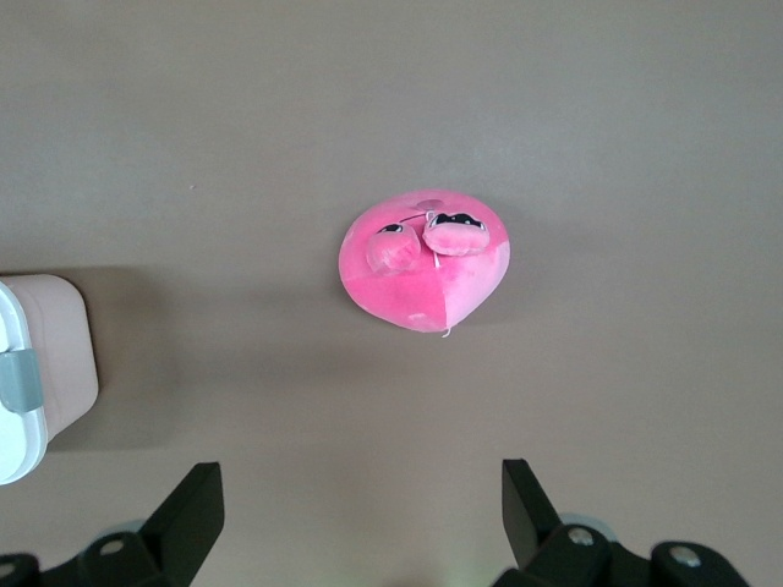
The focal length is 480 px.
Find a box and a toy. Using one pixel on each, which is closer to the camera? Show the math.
Box: at (43, 368), depth ≈ 51.5 cm
Toy: at (425, 259), depth ≈ 43.9 cm
Compare the depths: 43.9 < 51.5
Answer: toy
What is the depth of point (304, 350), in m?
0.621
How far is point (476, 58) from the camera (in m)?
0.546
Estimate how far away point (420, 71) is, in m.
0.552
